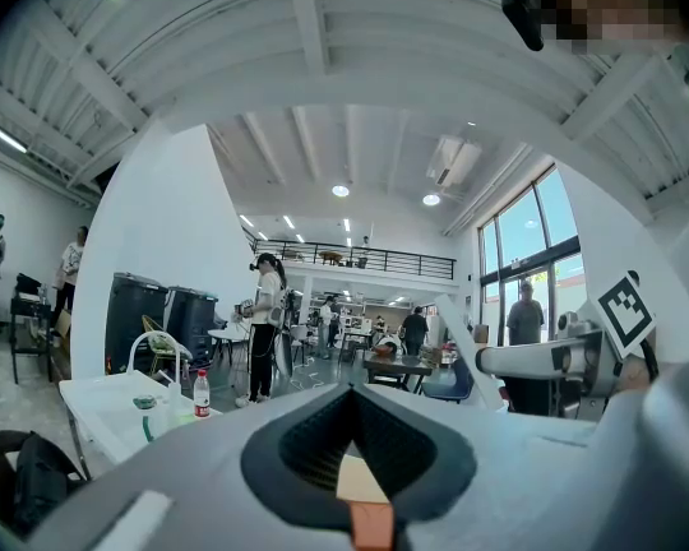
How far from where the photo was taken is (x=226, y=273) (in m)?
3.417

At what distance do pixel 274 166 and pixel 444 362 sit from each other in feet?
26.967

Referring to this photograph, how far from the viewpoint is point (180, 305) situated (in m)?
1.987

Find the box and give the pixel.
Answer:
(371, 528)

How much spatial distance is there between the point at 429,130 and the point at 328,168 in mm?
3580

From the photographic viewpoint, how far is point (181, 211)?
216.4cm

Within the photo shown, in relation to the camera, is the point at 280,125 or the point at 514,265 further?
the point at 280,125

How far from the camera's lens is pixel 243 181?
7.181 metres

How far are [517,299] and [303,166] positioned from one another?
7.704m

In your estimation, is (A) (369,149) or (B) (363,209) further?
(B) (363,209)

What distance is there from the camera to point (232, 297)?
142.14 inches

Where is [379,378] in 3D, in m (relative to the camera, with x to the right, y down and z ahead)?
(0.403, 1.180, 2.018)

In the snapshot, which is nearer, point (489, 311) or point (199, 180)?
point (199, 180)

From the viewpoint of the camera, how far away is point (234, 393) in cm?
172.4

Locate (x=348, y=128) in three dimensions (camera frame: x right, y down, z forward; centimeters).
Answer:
(10.7, -398.0, 454.4)

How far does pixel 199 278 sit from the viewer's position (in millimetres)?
2649

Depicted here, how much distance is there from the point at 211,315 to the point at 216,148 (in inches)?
244.37

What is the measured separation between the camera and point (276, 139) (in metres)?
5.336
